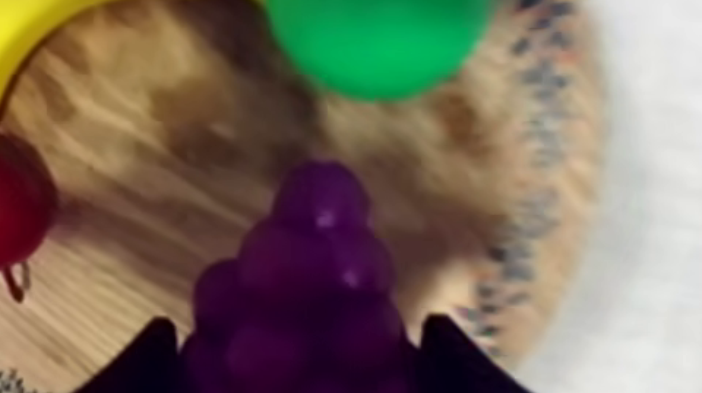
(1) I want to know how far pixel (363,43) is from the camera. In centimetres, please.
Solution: 13.7 centimetres
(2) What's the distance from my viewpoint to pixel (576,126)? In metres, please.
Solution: 0.185 metres
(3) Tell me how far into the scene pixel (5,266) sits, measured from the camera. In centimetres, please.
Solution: 17.6 centimetres
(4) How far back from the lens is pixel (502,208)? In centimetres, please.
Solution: 19.4 centimetres
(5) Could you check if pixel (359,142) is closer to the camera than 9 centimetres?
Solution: nope
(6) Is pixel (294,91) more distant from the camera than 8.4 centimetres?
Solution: yep
